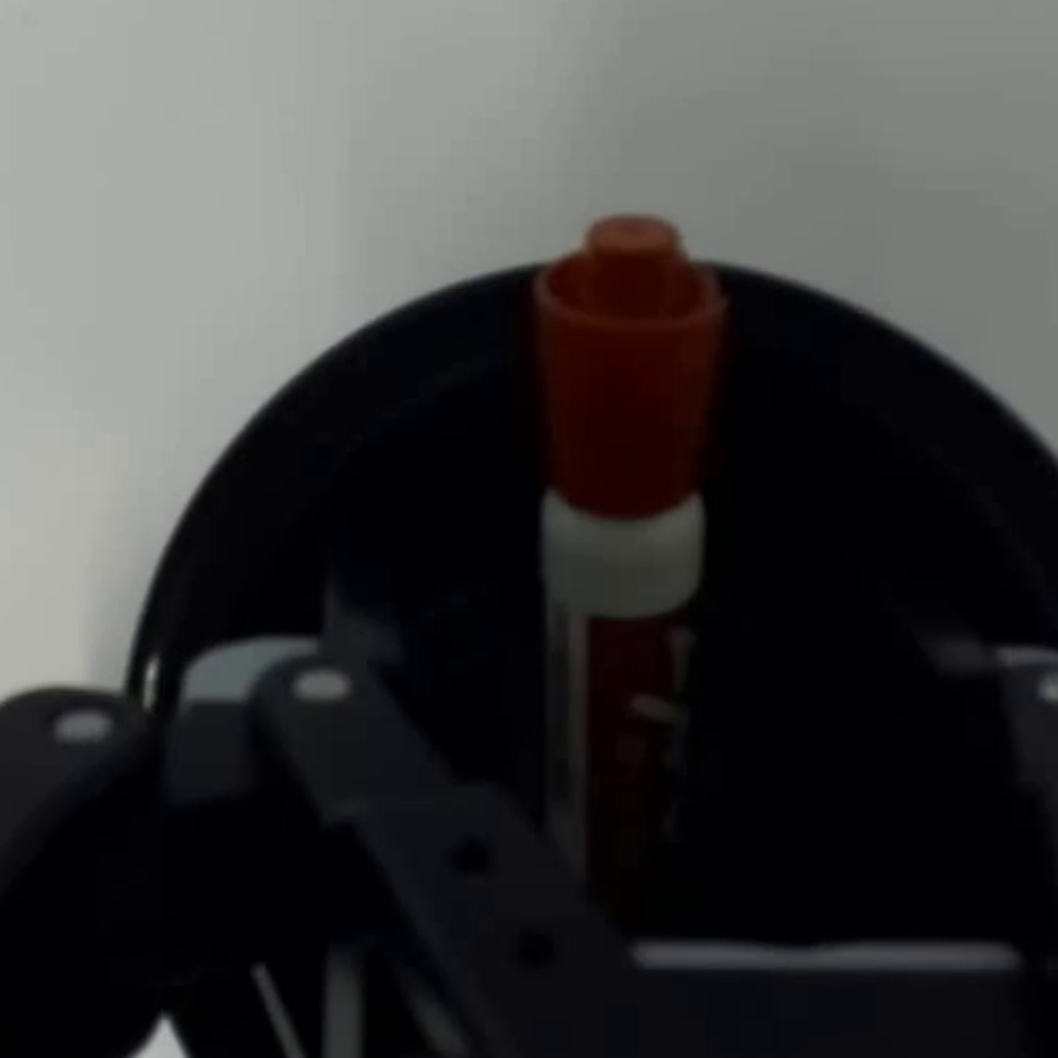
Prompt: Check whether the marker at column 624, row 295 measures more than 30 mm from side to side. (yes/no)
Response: no

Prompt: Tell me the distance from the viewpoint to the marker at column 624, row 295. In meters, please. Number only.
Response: 0.143

